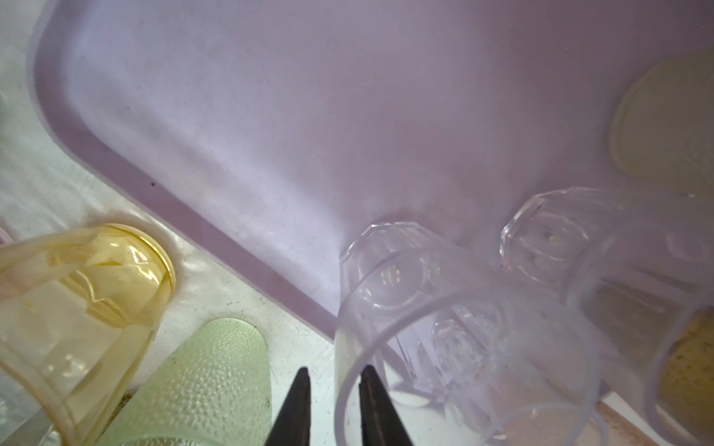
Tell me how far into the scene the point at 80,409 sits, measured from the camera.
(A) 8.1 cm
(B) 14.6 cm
A
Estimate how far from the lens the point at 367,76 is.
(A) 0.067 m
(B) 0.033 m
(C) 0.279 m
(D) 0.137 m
D
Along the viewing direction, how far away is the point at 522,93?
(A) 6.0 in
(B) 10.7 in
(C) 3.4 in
A
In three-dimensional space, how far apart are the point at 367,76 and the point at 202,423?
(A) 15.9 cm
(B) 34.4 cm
A
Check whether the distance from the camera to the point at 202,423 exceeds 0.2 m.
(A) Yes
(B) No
B
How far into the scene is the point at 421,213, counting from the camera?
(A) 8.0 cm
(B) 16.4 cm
B
